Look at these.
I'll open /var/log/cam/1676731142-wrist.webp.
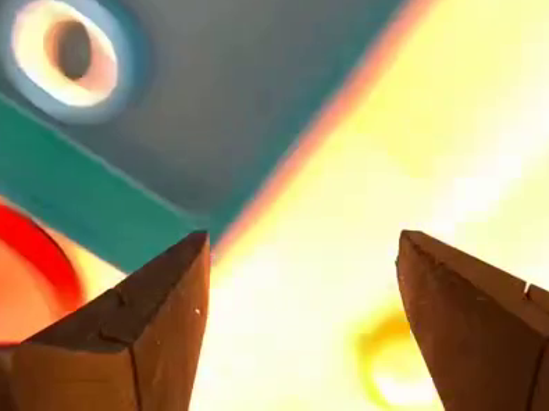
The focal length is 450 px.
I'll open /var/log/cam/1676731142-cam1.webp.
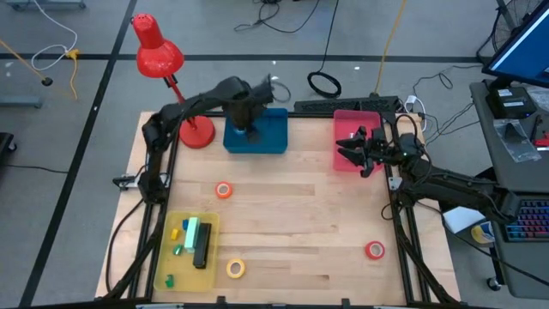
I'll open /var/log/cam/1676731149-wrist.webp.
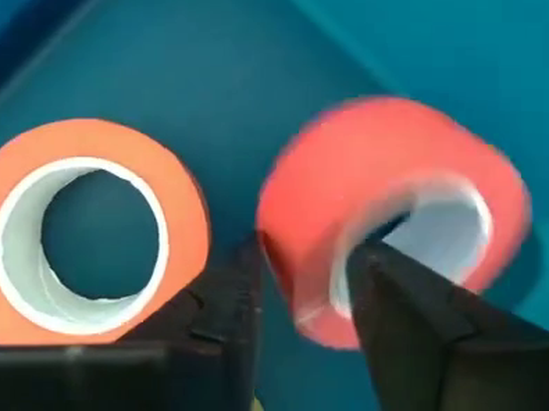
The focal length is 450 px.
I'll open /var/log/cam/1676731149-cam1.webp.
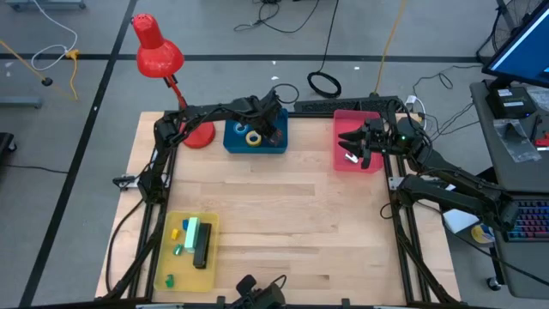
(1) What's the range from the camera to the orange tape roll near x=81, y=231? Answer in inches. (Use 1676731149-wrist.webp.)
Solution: 5.0
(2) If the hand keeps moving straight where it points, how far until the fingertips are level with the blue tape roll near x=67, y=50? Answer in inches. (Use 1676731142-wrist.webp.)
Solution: 5.1
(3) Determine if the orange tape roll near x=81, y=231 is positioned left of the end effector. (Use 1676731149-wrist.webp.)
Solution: Yes
